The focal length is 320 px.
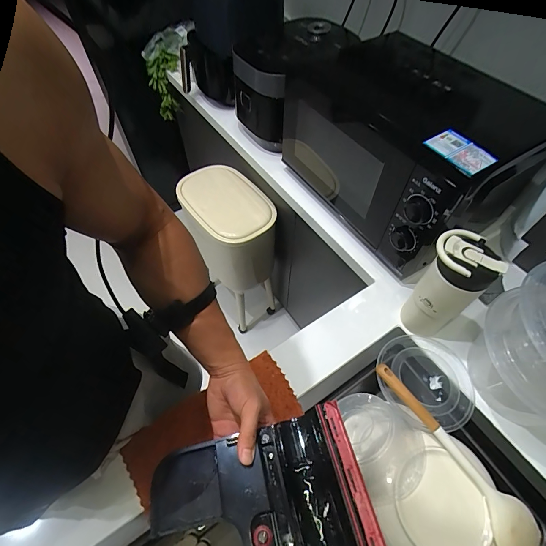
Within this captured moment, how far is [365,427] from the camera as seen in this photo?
59.7 centimetres

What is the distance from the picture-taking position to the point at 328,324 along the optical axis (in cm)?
62.1

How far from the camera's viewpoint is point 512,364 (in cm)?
51.1

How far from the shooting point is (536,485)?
494mm

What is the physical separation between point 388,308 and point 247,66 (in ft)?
2.084

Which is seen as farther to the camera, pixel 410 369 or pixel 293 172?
pixel 293 172

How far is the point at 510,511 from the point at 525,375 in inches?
7.56

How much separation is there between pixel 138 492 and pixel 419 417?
0.446 m

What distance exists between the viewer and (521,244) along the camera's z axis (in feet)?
2.200

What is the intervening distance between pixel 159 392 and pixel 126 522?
0.185 meters

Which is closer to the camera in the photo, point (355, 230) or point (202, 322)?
point (202, 322)

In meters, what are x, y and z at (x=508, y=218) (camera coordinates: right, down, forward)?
(0.538, -0.124, 0.735)

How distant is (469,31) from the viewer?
0.771m

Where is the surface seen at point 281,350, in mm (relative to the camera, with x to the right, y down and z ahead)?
(16, 143, 598)

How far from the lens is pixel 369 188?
68.2 centimetres

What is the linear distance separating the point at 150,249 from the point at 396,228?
44.7cm

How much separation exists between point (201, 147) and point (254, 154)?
0.410 m

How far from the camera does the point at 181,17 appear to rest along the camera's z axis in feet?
3.396

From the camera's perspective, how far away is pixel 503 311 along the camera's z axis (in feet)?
1.760

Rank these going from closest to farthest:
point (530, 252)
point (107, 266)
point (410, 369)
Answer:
point (107, 266), point (410, 369), point (530, 252)

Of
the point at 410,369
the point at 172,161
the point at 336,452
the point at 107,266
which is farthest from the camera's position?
the point at 172,161

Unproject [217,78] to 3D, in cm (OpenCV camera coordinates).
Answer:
(-15.2, -53.6, 88.8)

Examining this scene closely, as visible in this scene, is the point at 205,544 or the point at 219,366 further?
the point at 205,544
